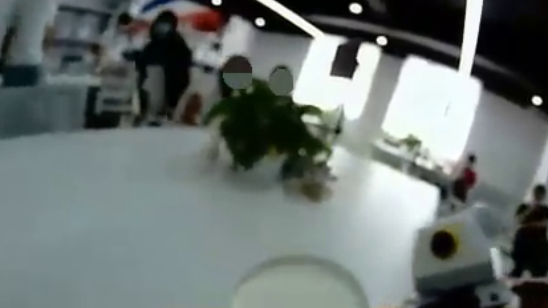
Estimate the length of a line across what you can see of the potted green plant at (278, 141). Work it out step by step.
Actual size ≈ 30.1 cm
Edge pixels: (246, 89), (296, 171)
Size in pixels = √((296 - 246)² + (171 - 89)²) = 96 px
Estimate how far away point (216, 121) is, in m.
0.823
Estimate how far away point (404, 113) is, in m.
4.962
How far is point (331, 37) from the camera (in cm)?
526.4
